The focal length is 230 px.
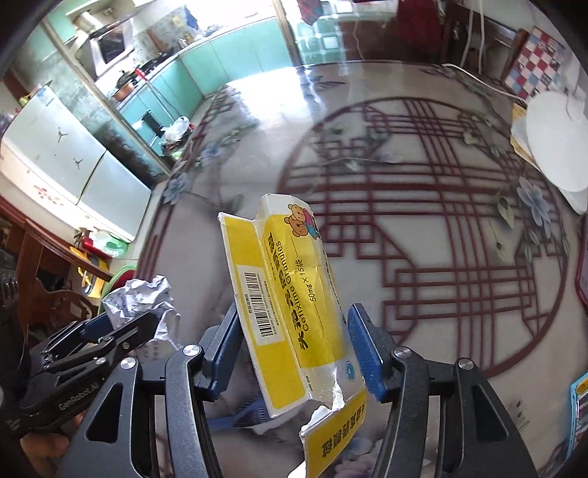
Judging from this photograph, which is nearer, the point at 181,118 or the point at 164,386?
the point at 164,386

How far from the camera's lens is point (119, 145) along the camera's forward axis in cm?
125.7

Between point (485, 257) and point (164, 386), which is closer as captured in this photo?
point (164, 386)

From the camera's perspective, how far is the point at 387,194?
0.236 meters

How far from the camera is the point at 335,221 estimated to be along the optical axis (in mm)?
240

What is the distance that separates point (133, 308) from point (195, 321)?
0.337ft

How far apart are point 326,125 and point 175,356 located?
13.54 inches

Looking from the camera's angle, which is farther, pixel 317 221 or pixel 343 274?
pixel 317 221

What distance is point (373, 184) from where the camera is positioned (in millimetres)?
247

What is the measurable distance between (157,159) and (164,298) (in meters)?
1.774

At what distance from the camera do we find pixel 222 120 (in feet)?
1.302

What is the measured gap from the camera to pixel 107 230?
1270 millimetres

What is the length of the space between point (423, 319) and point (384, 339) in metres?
0.128

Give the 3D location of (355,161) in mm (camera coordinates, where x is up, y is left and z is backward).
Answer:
(110, -77, -267)

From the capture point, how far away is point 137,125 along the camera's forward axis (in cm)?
135.9

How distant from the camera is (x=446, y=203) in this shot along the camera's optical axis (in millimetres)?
213

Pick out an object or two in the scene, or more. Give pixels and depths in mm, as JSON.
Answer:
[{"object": "torn yellow medicine box", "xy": [290, 302], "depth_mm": 100}, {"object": "ball", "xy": [143, 298], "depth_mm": 147}]

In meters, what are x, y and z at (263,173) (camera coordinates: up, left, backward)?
(0.103, 0.043, -0.297)
